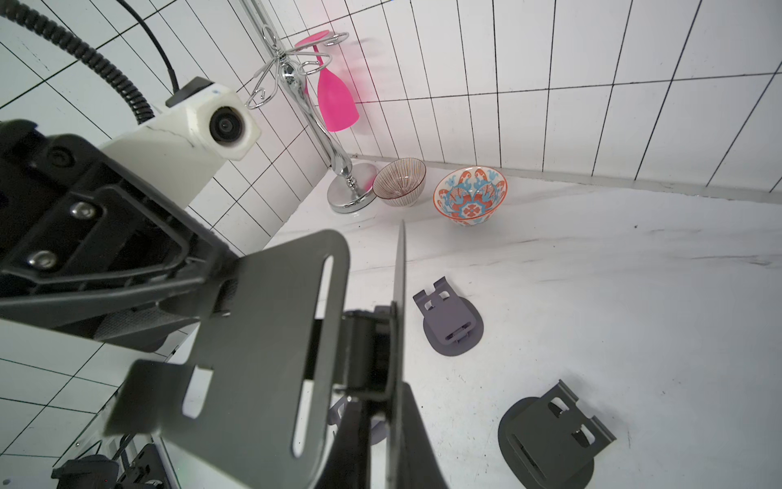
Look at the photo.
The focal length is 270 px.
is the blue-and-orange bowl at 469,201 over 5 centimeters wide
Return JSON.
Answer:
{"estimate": true}
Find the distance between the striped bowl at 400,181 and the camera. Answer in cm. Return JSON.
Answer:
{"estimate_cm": 58.5}
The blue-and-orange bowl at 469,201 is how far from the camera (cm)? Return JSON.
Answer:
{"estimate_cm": 49.6}
